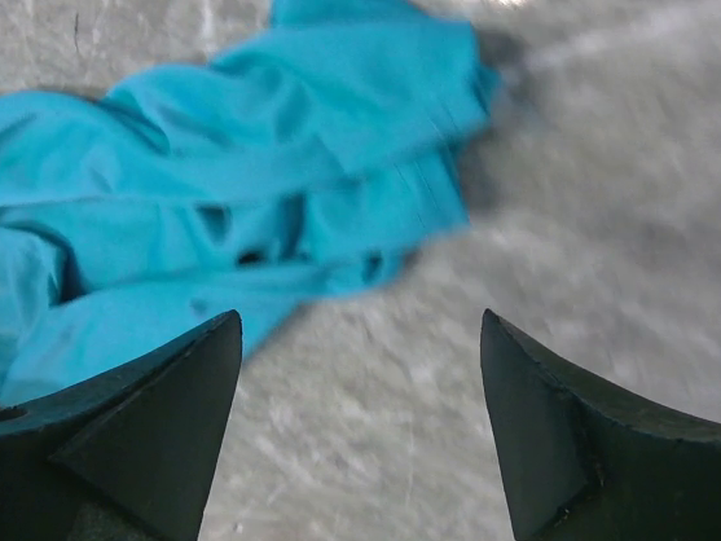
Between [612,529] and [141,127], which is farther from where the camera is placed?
[141,127]

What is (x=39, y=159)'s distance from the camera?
0.322m

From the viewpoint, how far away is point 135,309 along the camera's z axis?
12.59 inches

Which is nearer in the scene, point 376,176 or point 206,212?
point 376,176

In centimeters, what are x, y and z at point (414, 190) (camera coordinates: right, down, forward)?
(2.0, -3.0, 19.0)

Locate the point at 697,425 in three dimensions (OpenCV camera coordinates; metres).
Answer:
(0.047, 0.022, 0.069)

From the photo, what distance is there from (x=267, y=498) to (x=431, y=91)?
30.8 cm

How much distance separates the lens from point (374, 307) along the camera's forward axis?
0.256m

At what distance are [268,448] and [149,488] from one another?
260 millimetres

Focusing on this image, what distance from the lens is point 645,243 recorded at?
187mm

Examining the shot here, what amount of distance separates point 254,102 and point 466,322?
0.133 meters

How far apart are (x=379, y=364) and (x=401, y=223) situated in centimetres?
9.8

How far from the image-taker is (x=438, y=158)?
0.605 ft

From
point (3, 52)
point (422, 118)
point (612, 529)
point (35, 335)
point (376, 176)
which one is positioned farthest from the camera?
point (35, 335)

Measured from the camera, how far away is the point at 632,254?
19.0 cm

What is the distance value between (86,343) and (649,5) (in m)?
0.366

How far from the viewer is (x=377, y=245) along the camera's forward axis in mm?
206

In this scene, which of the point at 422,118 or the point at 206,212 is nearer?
the point at 422,118

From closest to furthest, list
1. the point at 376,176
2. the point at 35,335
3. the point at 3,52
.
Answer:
the point at 376,176
the point at 3,52
the point at 35,335

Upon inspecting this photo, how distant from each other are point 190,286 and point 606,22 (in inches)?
8.73

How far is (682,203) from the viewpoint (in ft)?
0.578

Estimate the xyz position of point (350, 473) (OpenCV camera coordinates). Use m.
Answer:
(-0.006, 0.123, 0.311)

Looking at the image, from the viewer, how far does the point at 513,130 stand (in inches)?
7.63
